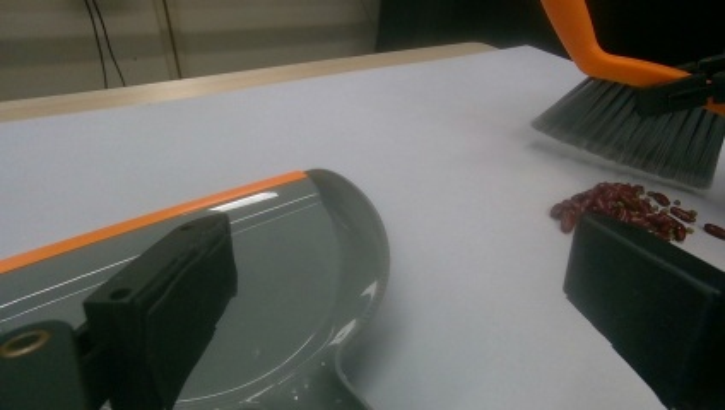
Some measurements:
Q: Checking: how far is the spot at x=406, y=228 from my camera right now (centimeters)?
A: 23.8 cm.
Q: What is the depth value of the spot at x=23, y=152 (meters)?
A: 0.258 m.
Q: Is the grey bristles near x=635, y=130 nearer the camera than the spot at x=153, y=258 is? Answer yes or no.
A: No.
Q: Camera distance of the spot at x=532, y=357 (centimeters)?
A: 17.5 cm.
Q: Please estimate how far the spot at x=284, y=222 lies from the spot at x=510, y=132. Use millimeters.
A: 249 mm.
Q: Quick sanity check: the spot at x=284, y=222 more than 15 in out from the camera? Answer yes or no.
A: No.
